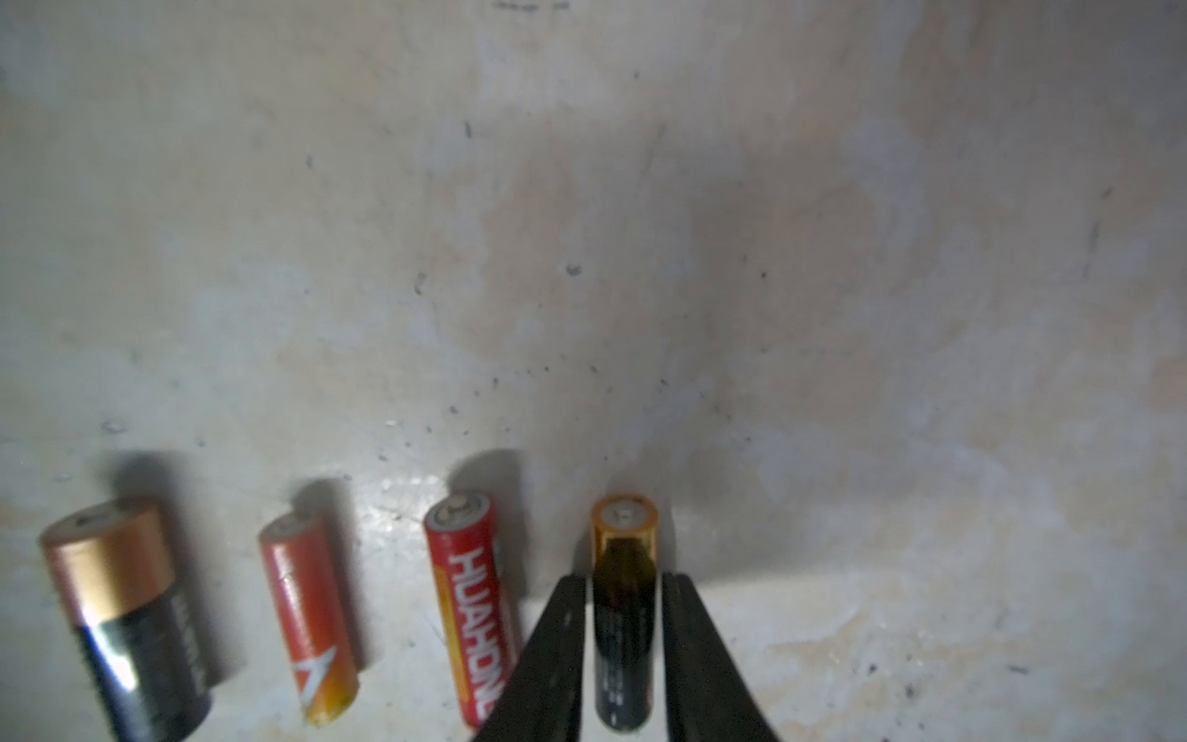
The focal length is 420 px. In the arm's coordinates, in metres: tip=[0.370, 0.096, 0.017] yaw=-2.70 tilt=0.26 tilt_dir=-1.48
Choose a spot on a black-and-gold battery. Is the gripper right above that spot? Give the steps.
Black-and-gold battery: pixel (623, 617)
Spot straight below the gripper: (625, 605)
Offset right in the picture ≈ -0.002 m
Offset up in the picture ≈ 0.004 m
Picture right, in the arm's axes = (cos(yaw), sin(yaw)) = (cos(-2.70), sin(-2.70)) = (-0.904, -0.427)
Picture up, in the arm's axes = (-sin(yaw), cos(yaw)) = (0.427, -0.904)
Move = offset right * picture right + offset up * picture up = -0.002 * (-0.904, -0.427) + 0.004 * (0.427, -0.904) = (0.004, -0.003) m
Target = tip + move = (0.370, 0.096) + (0.004, -0.003) = (0.374, 0.093) m
Distance to move = sqrt(0.004^2 + (-0.003)^2) = 0.005 m
Lined up (within 0.02 m)? 0.005 < 0.02, so yes
